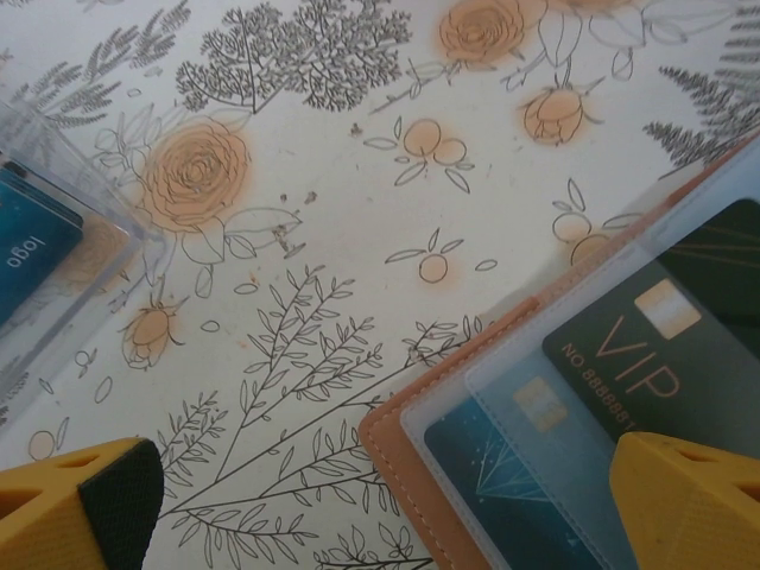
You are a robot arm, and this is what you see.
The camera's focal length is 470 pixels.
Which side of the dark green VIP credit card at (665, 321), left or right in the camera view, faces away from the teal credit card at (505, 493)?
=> right
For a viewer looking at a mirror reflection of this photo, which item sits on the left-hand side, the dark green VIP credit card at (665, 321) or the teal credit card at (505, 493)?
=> the dark green VIP credit card
